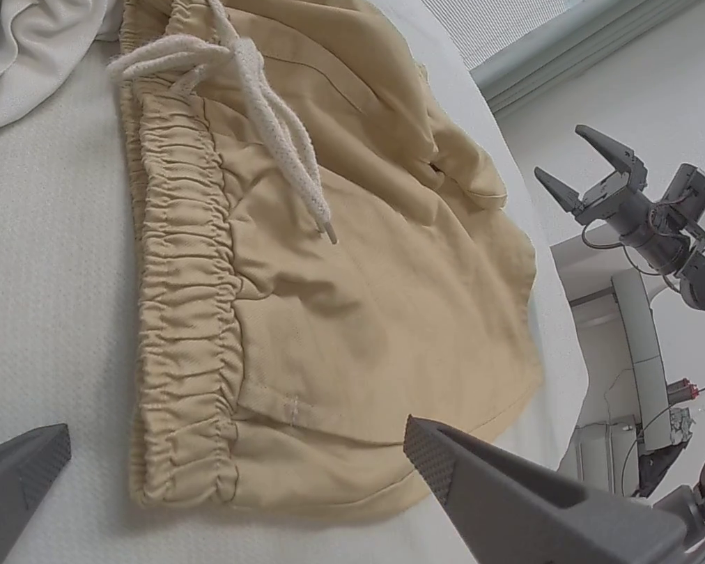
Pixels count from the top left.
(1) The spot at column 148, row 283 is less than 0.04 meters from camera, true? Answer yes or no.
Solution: no
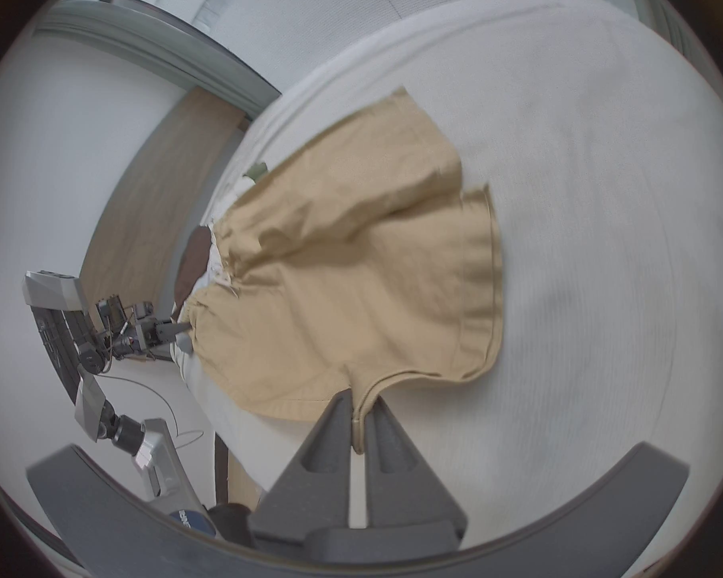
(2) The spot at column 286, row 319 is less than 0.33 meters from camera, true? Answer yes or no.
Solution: yes
